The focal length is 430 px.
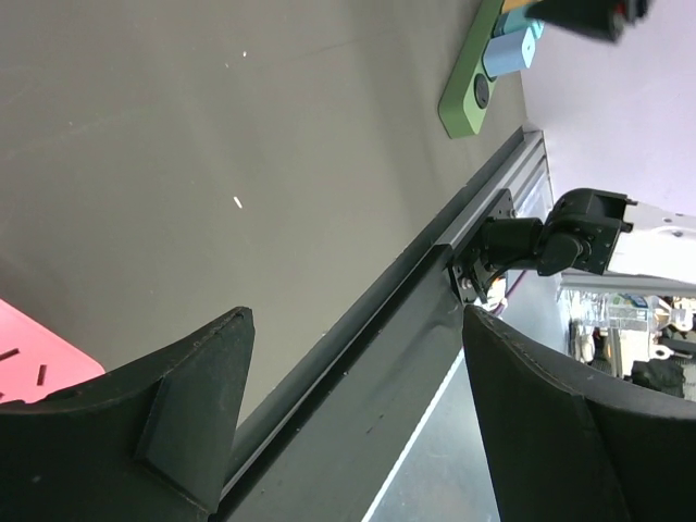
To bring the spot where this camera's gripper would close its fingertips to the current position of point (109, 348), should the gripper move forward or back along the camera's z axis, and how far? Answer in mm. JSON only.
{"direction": "forward", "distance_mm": 52}

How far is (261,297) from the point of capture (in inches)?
10.69

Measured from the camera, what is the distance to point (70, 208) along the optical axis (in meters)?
0.187

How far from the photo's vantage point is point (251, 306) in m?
0.266

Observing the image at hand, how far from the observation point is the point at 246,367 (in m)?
0.141

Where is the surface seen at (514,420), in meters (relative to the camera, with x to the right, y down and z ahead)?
(0.037, 0.036, 0.097)

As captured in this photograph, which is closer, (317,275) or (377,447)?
(317,275)

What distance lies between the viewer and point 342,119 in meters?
0.327

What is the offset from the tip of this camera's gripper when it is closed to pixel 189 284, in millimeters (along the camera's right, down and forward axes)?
(-91, -7, 84)

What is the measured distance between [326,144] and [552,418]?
0.270 metres

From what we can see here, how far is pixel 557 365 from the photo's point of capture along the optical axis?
0.090 m

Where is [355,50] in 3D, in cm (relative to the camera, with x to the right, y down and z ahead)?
(0.1, -16.9, 33.8)

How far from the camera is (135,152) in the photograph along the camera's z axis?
20.8cm

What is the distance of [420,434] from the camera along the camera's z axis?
429mm

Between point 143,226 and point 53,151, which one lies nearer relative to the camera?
point 53,151

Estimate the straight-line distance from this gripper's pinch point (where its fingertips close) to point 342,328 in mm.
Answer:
194

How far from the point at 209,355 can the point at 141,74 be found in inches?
6.69

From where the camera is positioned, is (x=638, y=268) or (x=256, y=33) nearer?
(x=256, y=33)

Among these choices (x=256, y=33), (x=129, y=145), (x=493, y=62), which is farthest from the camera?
(x=493, y=62)

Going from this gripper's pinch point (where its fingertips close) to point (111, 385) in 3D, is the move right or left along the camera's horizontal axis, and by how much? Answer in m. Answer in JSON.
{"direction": "left", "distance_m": 0.047}

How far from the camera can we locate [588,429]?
0.214ft

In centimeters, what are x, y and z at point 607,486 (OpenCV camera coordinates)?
(3.7, 3.3, 6.2)

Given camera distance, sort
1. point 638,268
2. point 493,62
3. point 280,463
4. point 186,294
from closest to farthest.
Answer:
point 186,294
point 280,463
point 638,268
point 493,62

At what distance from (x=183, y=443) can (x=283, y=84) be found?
246 millimetres

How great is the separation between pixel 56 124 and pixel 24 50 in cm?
2.9

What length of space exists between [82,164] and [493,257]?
42.8 centimetres

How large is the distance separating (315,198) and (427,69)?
0.216 metres
